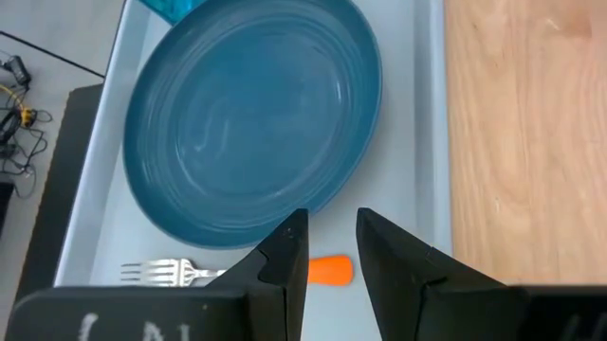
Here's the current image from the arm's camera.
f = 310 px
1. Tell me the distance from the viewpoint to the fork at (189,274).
The depth is 264 millimetres.
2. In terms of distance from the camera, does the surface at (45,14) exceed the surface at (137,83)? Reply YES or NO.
YES
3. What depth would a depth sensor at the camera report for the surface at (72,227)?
Roughly 297 millimetres.
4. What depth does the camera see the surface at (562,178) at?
Depth: 192 millimetres.
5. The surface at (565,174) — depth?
I'd estimate 191 millimetres.
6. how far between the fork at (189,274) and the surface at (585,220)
They're about 287 millimetres apart.
